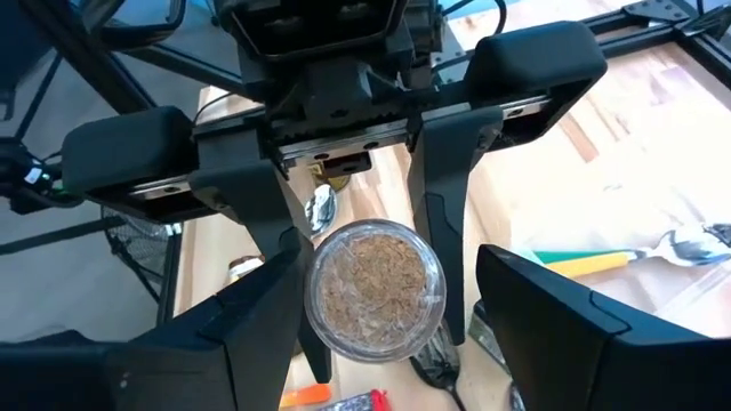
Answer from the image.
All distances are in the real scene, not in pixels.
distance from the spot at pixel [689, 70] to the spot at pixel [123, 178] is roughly 64.7 cm
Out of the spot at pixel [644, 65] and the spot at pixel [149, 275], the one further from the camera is the spot at pixel [149, 275].
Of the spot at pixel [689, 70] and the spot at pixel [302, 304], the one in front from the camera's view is the spot at pixel [302, 304].
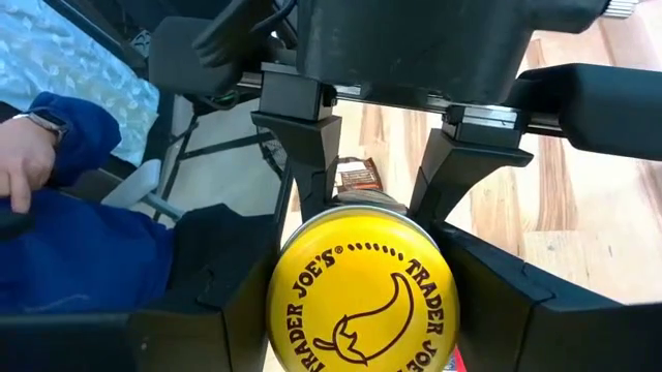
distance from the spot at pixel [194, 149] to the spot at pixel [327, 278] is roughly 239.4 cm
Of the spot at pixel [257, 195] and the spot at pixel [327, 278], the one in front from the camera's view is the spot at pixel [327, 278].
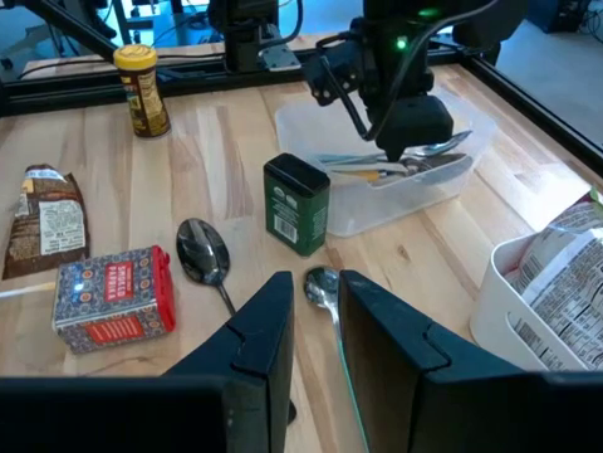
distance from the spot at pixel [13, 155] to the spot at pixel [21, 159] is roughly 1.8 cm
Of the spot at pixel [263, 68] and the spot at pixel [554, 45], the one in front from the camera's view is the spot at pixel [263, 68].
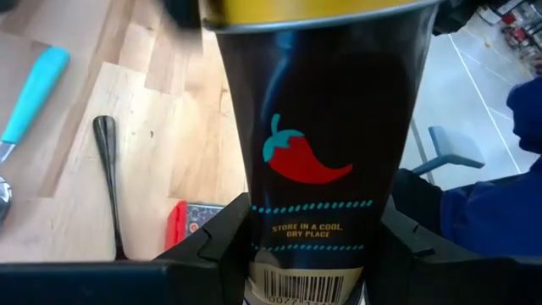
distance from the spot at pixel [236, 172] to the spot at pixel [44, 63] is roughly 20.9 cm
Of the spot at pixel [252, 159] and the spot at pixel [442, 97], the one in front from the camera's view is the spot at pixel [252, 159].
